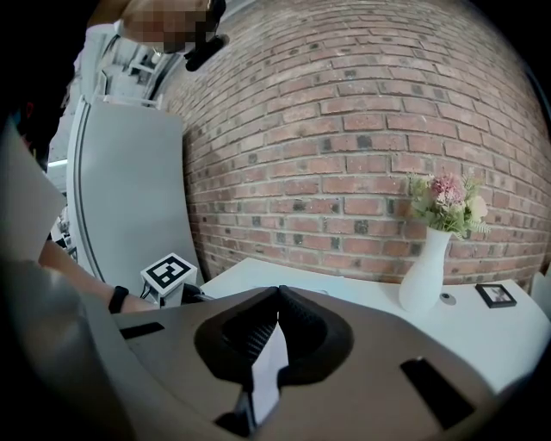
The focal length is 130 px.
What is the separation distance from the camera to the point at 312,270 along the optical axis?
446 mm

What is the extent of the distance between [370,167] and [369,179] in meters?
0.03

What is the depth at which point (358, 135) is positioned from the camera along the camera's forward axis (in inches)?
11.72

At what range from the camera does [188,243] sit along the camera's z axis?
0.66 m

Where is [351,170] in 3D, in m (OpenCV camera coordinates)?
(0.210, -0.137, 0.330)

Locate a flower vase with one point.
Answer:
(425, 274)

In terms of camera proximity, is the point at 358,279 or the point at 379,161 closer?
the point at 379,161

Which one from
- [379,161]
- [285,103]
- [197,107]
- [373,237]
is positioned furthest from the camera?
[197,107]

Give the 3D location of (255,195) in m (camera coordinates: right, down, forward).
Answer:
(-0.087, -0.092, 0.493)

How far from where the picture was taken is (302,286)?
382 millimetres

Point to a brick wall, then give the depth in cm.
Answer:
(344,138), 31.6 cm

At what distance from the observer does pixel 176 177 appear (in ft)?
1.89

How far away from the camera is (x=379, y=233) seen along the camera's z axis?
1.069ft

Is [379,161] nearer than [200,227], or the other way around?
[379,161]

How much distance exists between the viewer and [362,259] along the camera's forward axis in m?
0.36

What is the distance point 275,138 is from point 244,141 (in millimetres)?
140

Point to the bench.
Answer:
(504, 338)

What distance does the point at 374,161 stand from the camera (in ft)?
0.97

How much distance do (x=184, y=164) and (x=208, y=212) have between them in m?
0.39

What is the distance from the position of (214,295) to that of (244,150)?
531 millimetres
